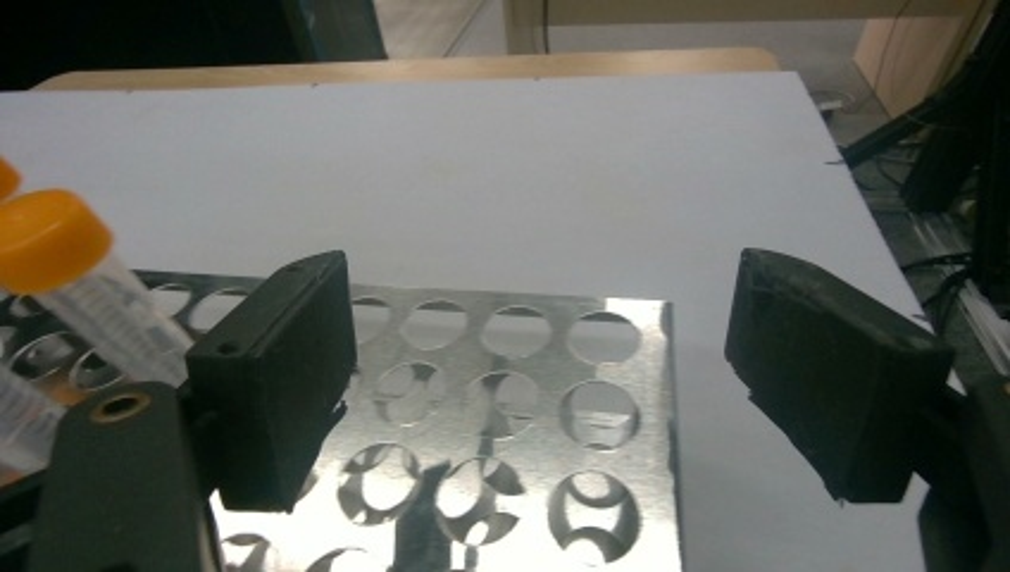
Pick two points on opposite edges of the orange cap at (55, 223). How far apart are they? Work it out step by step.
Physical span ≈ 2.0 cm
Opposite edges: (55, 189), (55, 287)
Span in pixels = 287 - 189 = 98 px
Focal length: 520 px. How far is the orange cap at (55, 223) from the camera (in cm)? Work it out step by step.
Distance = focal length * physical span / span in pixels = 520 * 2.0 / 98 = 10.6 cm
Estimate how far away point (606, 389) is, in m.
0.127
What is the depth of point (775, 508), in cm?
17.6
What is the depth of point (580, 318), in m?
0.145
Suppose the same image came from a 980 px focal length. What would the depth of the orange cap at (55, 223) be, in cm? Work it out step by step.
Distance = focal length * physical span / span in pixels = 980 * 2.0 / 98 = 20.0 cm
